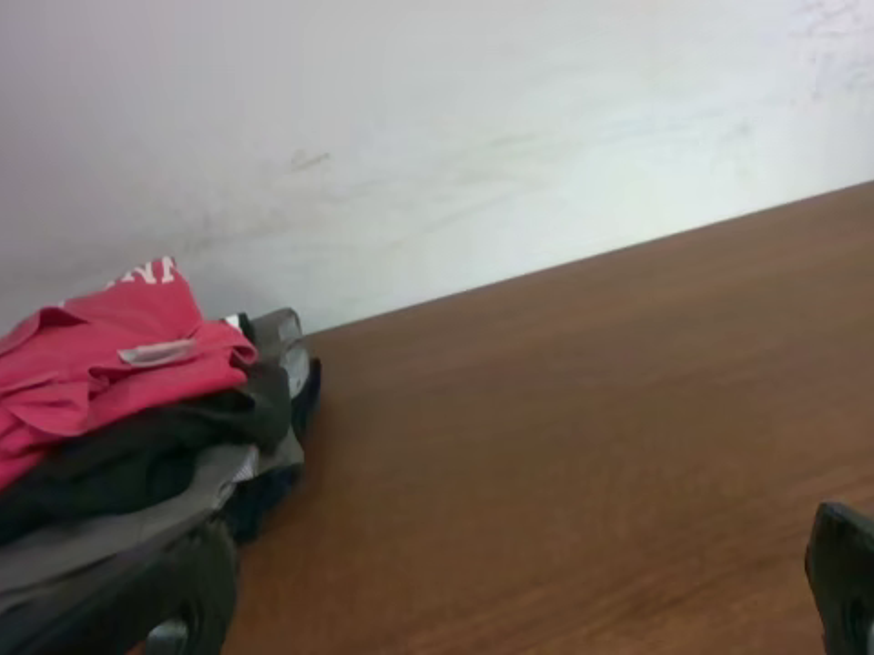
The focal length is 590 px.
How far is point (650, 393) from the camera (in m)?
0.42
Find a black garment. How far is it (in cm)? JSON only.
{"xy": [117, 470], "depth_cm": 32.3}
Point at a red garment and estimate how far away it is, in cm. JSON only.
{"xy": [53, 382], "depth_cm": 32.1}
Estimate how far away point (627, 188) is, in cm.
62.8
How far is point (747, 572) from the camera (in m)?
0.29
